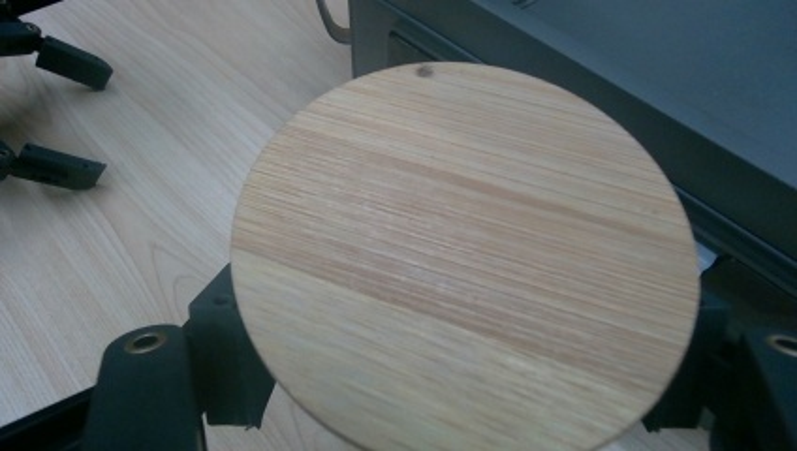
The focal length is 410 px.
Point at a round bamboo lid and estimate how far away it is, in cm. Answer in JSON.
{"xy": [465, 256], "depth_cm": 6.7}
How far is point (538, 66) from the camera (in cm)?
13.5
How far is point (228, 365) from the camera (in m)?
0.076
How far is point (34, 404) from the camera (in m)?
0.188
